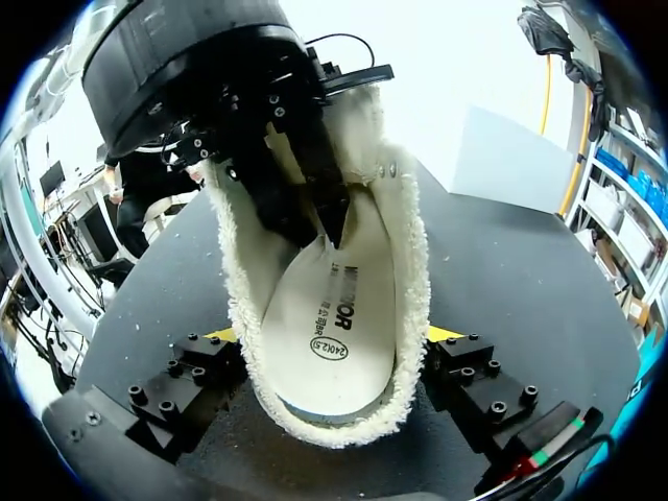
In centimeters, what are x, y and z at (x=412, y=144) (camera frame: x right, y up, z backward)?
(18.6, 24.8, -46.5)

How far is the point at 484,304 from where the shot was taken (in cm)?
13.9

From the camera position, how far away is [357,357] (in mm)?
84

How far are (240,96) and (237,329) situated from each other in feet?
0.325

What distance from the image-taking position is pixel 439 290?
0.499 feet

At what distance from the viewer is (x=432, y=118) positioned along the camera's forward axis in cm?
33.0

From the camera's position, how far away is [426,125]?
0.364 m

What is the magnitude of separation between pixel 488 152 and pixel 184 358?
0.381 m

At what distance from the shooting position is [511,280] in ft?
0.514

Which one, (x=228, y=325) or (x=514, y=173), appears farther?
(x=514, y=173)

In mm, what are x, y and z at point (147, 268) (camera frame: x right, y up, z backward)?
(-188, -21, -160)

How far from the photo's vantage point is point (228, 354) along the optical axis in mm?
71

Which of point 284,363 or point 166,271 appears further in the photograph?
point 166,271

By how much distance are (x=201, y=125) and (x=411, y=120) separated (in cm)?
51.9

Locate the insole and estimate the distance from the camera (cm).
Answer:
[334, 334], 9.3 cm

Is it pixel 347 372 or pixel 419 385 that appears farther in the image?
pixel 419 385

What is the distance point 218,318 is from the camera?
0.129 metres

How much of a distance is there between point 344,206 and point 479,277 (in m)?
0.138
